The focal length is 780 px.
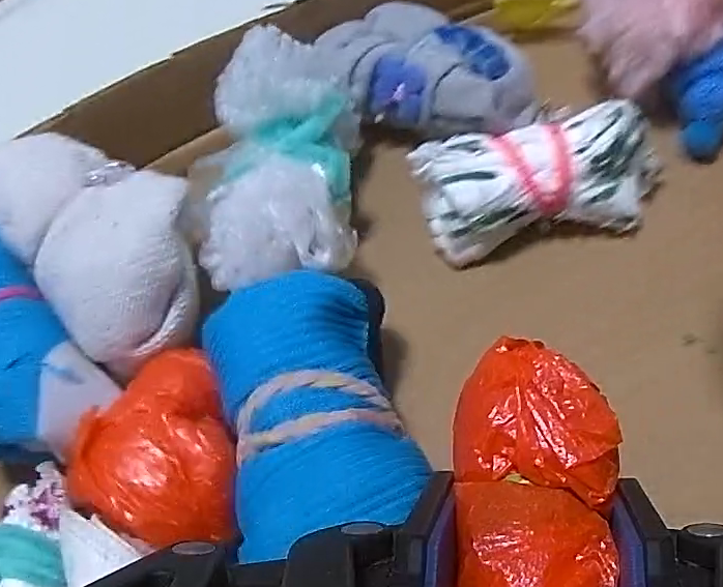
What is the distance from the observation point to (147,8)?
0.334 metres

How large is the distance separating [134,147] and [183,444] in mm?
118

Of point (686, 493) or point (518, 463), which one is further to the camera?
point (686, 493)

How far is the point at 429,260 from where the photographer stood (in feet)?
0.722

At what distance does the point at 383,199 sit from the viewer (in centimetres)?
23.5

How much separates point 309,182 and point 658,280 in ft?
0.319

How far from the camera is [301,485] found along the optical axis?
0.488ft

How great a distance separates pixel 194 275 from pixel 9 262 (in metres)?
0.062

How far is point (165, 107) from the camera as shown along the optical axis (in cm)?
24.3

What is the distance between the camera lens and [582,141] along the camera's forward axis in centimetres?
19.8

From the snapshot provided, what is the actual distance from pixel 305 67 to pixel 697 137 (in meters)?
0.116

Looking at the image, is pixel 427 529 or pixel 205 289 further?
pixel 205 289

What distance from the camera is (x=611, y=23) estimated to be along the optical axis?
0.211 metres

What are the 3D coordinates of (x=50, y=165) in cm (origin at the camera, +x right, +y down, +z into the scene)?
(-9.1, -3.6, 20.9)

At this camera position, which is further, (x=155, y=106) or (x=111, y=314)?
(x=155, y=106)

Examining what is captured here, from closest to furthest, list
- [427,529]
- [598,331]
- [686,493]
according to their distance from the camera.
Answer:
[427,529], [686,493], [598,331]

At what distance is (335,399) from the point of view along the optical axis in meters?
0.160

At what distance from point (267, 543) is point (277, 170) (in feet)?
0.315

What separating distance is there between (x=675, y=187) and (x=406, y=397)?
101mm

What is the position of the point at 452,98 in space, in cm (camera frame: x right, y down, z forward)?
(2.4, -5.5, 21.2)

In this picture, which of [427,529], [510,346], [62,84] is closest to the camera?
[427,529]

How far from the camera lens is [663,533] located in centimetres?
10.3

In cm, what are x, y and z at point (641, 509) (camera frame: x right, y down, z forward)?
(4.4, 3.5, 11.6)
